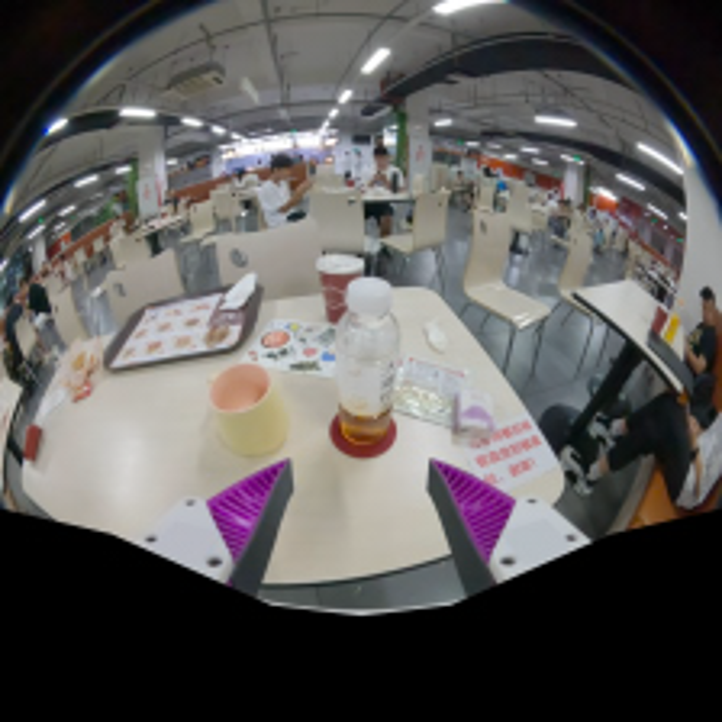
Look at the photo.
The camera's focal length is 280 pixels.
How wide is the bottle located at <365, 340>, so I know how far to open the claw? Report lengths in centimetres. 5.3
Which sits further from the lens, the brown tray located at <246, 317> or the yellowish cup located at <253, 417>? brown tray
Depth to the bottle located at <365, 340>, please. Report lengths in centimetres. 25.7
